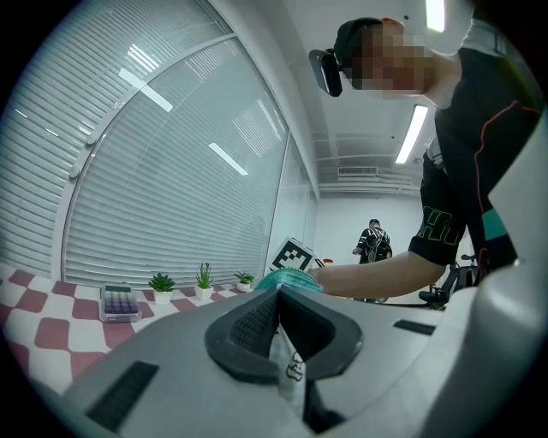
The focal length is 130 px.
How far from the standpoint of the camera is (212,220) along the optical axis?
0.567 m

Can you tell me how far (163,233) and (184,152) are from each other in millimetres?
320

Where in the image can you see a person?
(373, 239)

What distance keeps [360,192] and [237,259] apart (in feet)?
10.341

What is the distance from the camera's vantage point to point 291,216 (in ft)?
4.731

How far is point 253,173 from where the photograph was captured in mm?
802

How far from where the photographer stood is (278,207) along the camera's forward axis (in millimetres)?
1138

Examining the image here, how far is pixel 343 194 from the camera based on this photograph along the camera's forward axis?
299.3cm

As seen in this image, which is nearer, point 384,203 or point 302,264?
point 302,264

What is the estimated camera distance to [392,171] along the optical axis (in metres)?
2.279

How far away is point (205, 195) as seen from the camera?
52.6 centimetres

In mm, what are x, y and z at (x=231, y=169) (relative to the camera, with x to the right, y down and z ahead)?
(-235, -270, 641)

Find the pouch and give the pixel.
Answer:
(285, 364)

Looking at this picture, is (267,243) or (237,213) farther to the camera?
(267,243)

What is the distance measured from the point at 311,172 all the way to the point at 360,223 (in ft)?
5.485

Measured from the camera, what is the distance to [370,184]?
95.68 inches

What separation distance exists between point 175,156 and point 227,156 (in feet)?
0.895

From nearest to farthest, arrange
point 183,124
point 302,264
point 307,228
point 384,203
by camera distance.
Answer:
point 302,264 → point 183,124 → point 307,228 → point 384,203

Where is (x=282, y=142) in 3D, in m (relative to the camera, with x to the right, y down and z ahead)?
(0.061, -0.763, 1.149)
